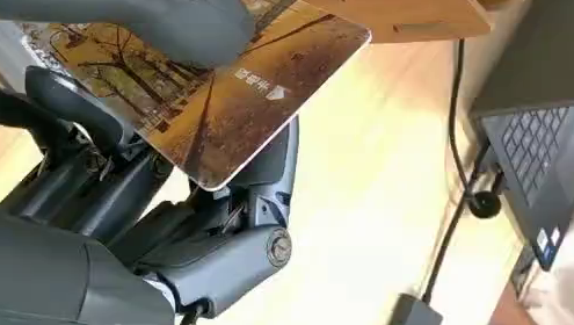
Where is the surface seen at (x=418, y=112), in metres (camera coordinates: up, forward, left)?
(0.040, 0.401, -0.101)

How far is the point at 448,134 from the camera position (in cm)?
43.6

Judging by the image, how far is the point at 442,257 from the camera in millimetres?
444

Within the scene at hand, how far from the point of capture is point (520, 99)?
0.405 meters

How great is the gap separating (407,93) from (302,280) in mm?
162

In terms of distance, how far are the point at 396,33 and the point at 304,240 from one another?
0.514ft

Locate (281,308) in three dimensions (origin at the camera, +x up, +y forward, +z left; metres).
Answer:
(-0.092, 0.323, 0.005)

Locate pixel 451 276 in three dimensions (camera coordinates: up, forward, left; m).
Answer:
(-0.100, 0.462, -0.144)

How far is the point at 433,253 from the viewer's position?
1.455 ft

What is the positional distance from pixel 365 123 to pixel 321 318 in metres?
0.138

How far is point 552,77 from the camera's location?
0.393 m

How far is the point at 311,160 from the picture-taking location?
327mm

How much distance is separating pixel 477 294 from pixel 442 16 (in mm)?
362

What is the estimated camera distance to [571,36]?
0.408 meters

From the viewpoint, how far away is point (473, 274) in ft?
1.597

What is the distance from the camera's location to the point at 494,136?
0.462m
